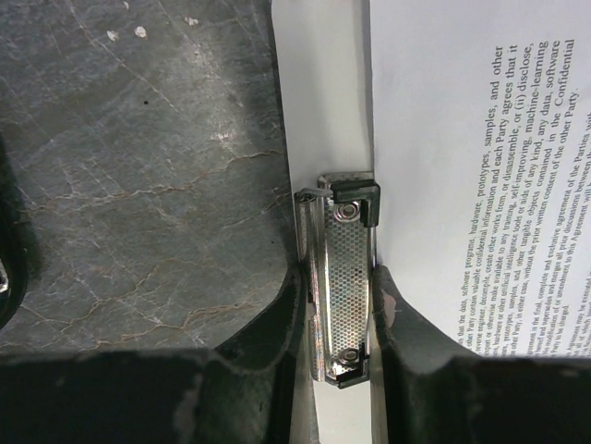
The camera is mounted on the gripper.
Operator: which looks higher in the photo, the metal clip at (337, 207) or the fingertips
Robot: The metal clip at (337, 207).
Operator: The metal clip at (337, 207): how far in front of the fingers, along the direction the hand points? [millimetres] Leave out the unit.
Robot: 9
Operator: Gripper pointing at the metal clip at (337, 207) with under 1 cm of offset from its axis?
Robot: No.
